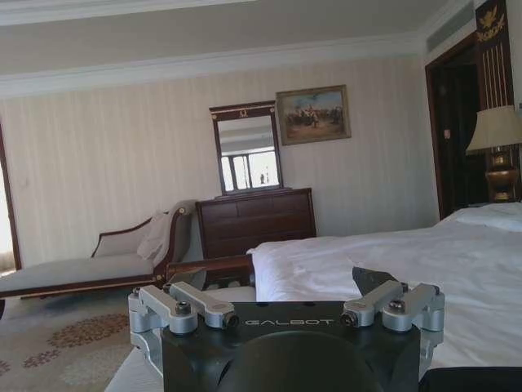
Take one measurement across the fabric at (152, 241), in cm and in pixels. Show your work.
Actual span ~ 47.7 cm
Opposite edges: (144, 259), (165, 214)
Span in pixels = sqrt((165 - 144)**2 + (259 - 214)**2) = 50 px
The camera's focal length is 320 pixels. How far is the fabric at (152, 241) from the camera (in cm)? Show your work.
Depth = focal length * actual span / span in pixels = 320 * 47.7 / 50 = 305.3 cm
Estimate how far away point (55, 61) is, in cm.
326.5
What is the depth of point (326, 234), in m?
3.732
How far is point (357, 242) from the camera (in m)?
1.466
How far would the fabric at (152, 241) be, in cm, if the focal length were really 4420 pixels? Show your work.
Depth = focal length * actual span / span in pixels = 4420 * 47.7 / 50 = 4216.7 cm
